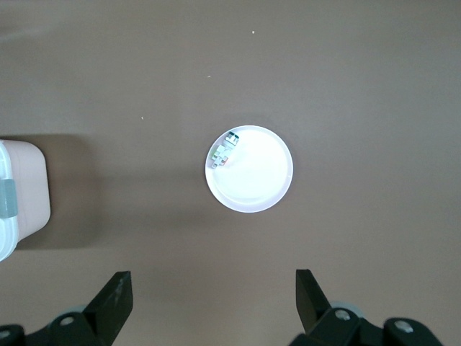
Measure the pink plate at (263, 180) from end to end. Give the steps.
Real size ≈ 18.5 cm
Edge pixels: (218, 200), (279, 138)
Size in pixels = √((279 − 218)² + (200 − 138)²) = 87 px
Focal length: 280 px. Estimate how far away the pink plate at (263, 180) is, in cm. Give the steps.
Depth = focal length × real size ÷ size in pixels = 280 × 18.5 ÷ 87 = 59.5 cm
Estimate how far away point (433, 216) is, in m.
0.61
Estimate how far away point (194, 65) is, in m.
0.58
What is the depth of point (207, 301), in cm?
63.7
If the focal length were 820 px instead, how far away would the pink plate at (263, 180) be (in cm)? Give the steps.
Depth = focal length × real size ÷ size in pixels = 820 × 18.5 ÷ 87 = 174.4 cm
